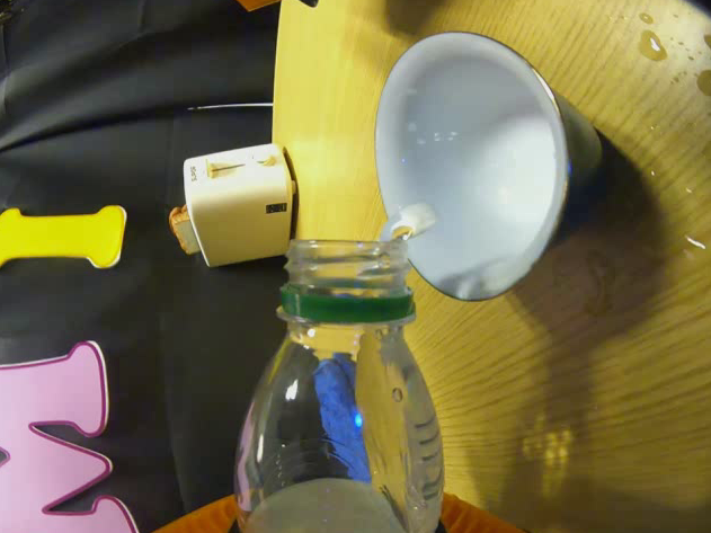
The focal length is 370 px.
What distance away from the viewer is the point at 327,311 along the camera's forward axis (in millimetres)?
80

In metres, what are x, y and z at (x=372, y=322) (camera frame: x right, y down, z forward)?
(0.004, 0.014, 0.080)

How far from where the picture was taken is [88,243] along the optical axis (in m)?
0.491

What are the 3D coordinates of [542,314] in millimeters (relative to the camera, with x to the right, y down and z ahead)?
(76, 19, 131)

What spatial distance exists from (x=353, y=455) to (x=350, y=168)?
0.974 ft

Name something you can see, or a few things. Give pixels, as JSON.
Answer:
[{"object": "water bottle", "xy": [338, 444]}, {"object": "teacup", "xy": [477, 158]}]

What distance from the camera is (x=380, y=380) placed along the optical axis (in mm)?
79

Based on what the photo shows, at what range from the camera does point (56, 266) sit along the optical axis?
0.453 meters

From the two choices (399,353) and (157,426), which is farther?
(157,426)

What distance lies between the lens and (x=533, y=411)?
0.451 feet

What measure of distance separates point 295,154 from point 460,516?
20.60 inches

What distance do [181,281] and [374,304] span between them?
54.3 cm

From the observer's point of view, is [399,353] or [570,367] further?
[570,367]

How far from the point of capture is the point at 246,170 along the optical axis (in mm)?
478

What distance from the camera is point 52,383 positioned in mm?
354

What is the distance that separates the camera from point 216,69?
2.115ft

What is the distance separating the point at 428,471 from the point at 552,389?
8.1cm

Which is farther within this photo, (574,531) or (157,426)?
(157,426)
